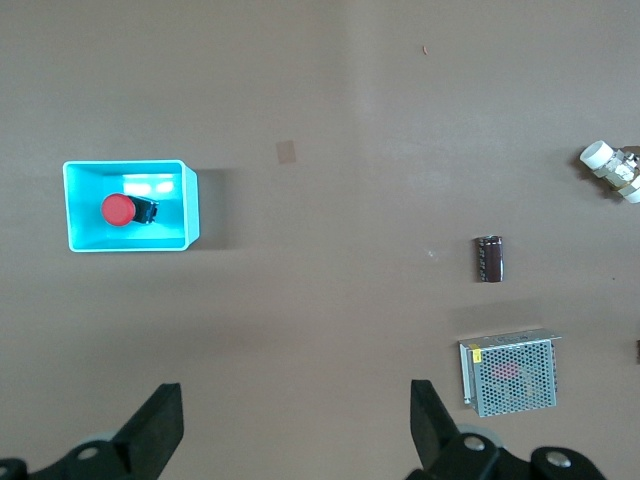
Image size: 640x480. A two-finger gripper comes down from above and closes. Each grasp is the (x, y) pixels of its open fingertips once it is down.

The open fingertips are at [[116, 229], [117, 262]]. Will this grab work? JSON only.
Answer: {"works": true}

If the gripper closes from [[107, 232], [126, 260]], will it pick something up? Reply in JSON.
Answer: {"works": false, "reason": "off_balance"}

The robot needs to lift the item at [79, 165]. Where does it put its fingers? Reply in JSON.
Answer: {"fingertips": [[135, 155], [136, 177]]}

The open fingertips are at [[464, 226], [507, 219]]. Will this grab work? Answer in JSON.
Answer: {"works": false, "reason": "misses"}

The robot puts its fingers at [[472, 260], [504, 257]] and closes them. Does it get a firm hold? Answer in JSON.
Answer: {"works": true}

